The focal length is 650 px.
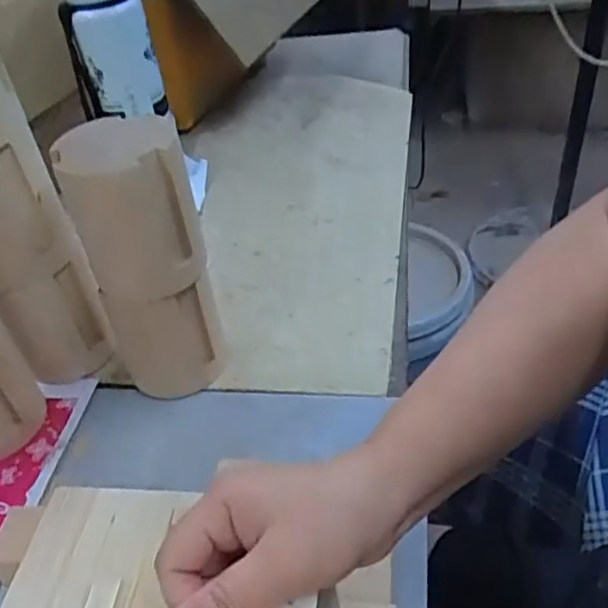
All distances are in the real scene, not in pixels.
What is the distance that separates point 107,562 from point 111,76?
46.1 centimetres

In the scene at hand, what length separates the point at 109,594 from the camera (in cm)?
35.3

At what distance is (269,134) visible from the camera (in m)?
0.80

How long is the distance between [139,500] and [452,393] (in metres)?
0.21

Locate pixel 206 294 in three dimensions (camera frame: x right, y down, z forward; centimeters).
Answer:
(-7.1, -0.7, 47.5)

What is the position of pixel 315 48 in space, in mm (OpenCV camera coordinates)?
(18, -400, 1020)

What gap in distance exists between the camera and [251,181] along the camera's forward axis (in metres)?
0.75

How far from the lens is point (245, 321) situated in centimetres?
55.0

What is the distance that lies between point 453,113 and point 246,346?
1875 millimetres

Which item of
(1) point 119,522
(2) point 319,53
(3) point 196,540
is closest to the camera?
(3) point 196,540

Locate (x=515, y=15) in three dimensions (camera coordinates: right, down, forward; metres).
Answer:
(0.610, -0.832, 1.882)

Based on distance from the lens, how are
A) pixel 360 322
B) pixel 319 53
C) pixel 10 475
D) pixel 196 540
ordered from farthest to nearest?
pixel 319 53
pixel 360 322
pixel 10 475
pixel 196 540

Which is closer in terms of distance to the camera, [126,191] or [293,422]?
[126,191]

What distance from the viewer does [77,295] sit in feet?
1.64

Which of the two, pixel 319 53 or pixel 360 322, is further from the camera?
pixel 319 53

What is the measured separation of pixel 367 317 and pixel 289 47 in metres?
0.62

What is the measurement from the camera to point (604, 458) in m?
0.68

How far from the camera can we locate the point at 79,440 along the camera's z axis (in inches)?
18.97

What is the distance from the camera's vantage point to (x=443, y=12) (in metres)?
1.83

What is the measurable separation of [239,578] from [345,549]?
0.04 meters

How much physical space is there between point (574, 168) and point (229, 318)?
1.71 meters

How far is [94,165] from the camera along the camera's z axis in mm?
383

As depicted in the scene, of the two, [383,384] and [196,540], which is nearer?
[196,540]
